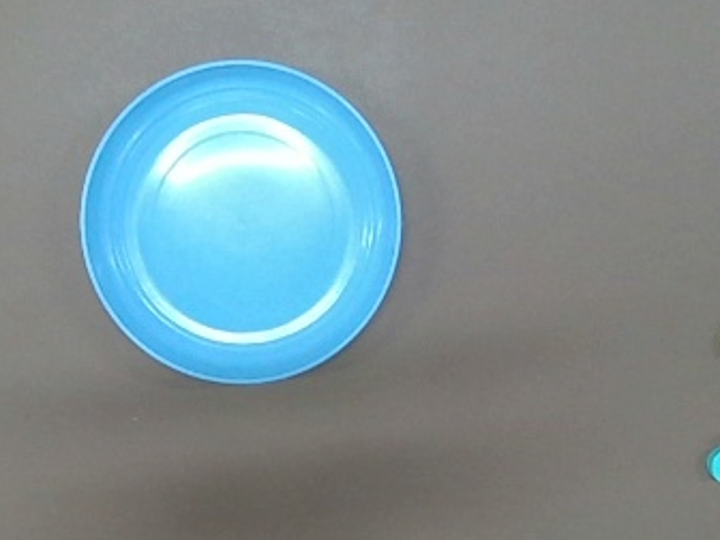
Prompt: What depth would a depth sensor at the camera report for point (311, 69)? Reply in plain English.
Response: Its depth is about 20.9 in.

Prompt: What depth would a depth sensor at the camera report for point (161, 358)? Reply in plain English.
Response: Its depth is about 20.2 in.

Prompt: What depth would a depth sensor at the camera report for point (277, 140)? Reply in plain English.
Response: Its depth is about 20.8 in.

